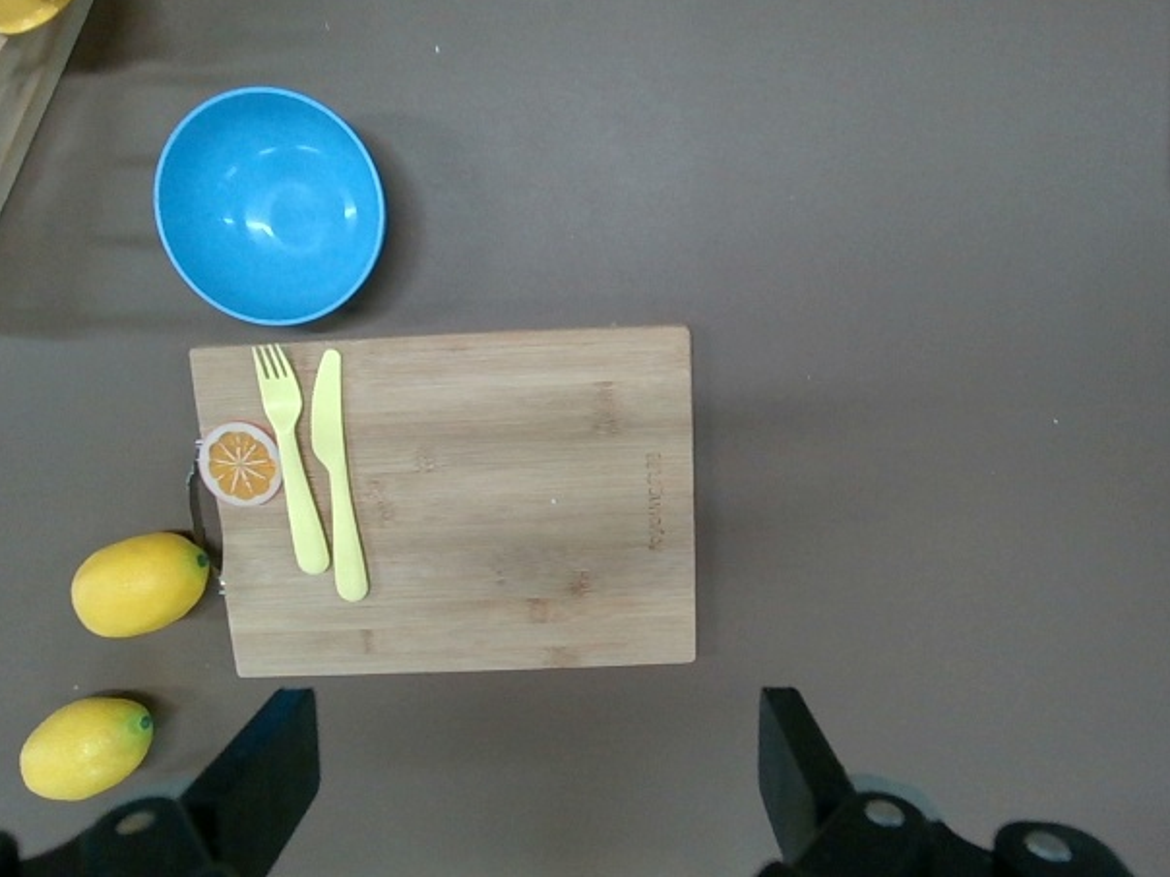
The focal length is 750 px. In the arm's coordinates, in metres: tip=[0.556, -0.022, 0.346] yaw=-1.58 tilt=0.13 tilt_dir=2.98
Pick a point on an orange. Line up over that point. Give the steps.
Orange: at (239, 455)
Where the gripper would land: (582, 401)
Offset right in the picture ≈ -0.229 m
Offset up in the picture ≈ -0.032 m
Picture right, in the arm's axes = (cos(yaw), sin(yaw)) = (cos(-1.58), sin(-1.58)) = (-0.009, -1.000)
Picture up, in the arm's axes = (-sin(yaw), cos(yaw)) = (1.000, -0.009)
Move = offset right × picture right + offset up × picture up = -0.229 × (-0.009, -1.000) + (-0.032) × (1.000, -0.009) = (-0.030, 0.229) m
Goal = tip + move = (0.556, -0.022) + (-0.030, 0.229) = (0.526, 0.207) m
Length of the move = √((-0.030)² + 0.229²) = 0.231 m
Lined up before moving (within 0.02 m)? 0.231 ≥ 0.02, so no
